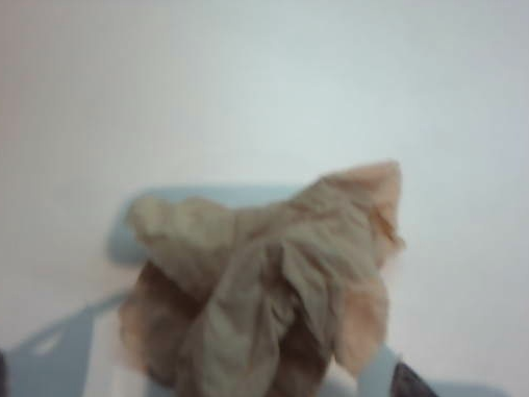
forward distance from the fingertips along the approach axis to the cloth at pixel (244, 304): 1.7 centimeters
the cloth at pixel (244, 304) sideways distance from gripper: 0.9 centimeters right
